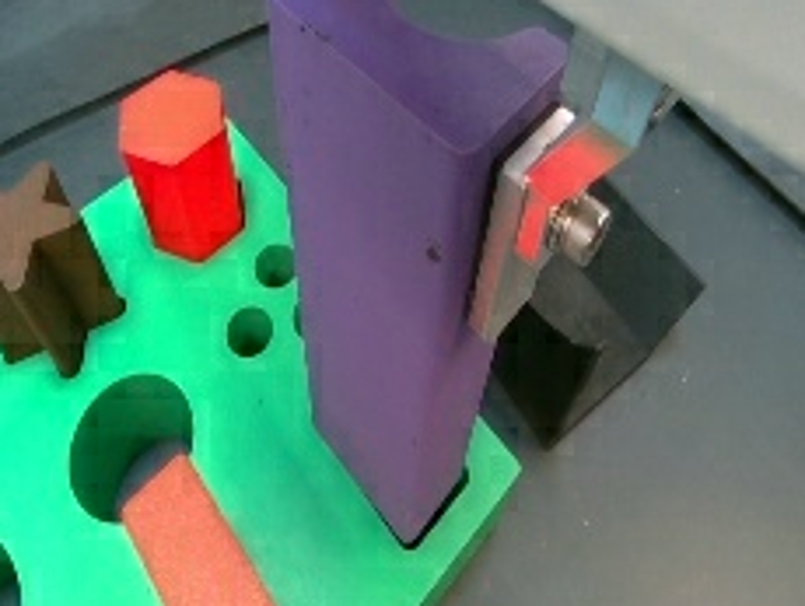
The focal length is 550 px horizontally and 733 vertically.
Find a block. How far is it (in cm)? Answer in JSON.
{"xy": [173, 141], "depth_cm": 24.1}
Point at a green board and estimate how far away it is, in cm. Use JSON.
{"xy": [29, 464], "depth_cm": 23.0}
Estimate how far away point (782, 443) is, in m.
0.291
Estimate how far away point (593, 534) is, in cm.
26.9
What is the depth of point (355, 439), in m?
0.205
